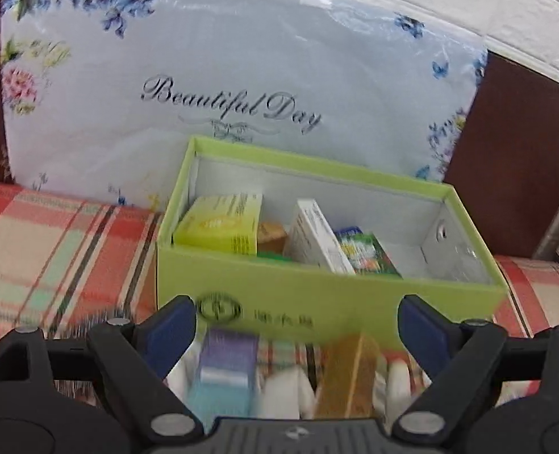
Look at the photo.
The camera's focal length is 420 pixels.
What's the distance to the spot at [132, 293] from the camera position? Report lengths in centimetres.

34.0

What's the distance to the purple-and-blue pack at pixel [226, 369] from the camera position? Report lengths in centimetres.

27.3

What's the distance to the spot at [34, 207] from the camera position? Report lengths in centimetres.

39.2

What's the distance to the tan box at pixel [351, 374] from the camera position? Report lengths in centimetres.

27.5

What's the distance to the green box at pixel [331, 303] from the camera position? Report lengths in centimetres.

30.5

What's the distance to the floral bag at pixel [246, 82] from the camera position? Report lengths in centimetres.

37.1

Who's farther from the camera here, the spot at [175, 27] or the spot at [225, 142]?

spot at [225, 142]

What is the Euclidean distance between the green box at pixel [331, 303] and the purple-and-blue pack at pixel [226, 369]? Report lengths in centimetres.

9.0

